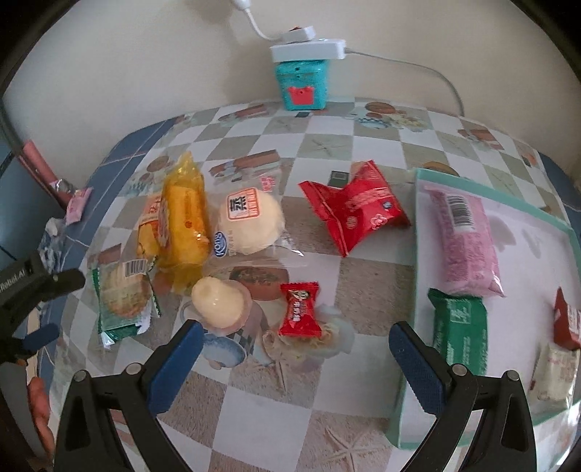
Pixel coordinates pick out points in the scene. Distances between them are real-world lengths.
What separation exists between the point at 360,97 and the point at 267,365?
0.442 m

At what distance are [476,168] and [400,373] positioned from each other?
285mm

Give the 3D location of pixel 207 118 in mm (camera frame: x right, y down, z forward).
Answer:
(-175, -277, 364)

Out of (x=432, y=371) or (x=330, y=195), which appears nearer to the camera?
(x=432, y=371)

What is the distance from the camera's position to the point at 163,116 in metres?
0.424

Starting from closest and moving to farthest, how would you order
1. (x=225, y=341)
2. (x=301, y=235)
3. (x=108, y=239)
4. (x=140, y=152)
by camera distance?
(x=225, y=341), (x=301, y=235), (x=108, y=239), (x=140, y=152)

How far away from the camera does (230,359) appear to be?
0.514 ft

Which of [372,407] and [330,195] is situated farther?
[330,195]

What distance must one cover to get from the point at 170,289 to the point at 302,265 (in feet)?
0.430

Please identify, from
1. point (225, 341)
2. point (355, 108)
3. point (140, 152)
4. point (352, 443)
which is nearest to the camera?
point (352, 443)

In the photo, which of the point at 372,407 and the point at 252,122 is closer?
the point at 372,407

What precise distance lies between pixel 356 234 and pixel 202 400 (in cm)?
18.0

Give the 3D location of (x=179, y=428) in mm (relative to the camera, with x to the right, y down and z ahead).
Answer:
(-97, 147, 128)

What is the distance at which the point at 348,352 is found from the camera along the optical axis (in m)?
0.148

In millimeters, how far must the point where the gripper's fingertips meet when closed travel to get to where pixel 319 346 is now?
42

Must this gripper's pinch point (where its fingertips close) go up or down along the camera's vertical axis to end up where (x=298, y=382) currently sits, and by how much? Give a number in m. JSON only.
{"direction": "down", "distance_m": 0.055}

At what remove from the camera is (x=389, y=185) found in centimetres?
21.5

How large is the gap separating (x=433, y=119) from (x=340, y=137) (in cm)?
19.2

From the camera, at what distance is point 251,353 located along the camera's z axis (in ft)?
0.517

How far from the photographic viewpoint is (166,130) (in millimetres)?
387

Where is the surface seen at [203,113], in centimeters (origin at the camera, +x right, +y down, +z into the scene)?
(-19.6, -30.7, 38.0)

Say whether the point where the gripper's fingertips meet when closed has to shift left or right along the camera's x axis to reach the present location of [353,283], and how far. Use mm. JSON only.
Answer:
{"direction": "right", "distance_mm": 46}

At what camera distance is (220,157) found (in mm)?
282

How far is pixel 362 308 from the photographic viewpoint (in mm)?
162

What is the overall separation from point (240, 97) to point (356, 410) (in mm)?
529

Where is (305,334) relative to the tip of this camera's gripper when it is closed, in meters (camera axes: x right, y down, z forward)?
(0.007, 0.018, 0.017)

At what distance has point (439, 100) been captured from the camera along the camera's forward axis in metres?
0.275
